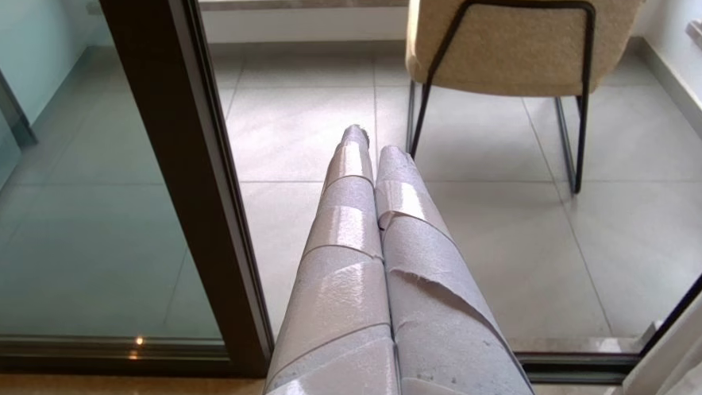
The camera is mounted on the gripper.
1. Answer this for the image: pixel x=35, y=310 closer to the camera than pixel x=599, y=331?
Yes.
2. Distance of pixel x=203, y=174 relative to pixel x=599, y=331 (centimetres)? A rough figure will do. Don't use digits.
One hundred two centimetres.
3. From this vantage point, how far off is pixel x=89, y=228 (centimetres)? A rough figure will do. Don't use digits.
Eighty-two centimetres.
4. pixel x=263, y=327 vs pixel x=520, y=136, which is further away
Pixel x=520, y=136.
5. How far does pixel x=387, y=5 lie from the point of view of this shot (centimetres)? A rough figure will do. Don't use digits.
Two hundred three centimetres.
6. What's the spatial distance between pixel x=35, y=310 and pixel x=89, y=228 (centimetres)? A rough figure will do. Don't use digits.
Thirty-four centimetres.
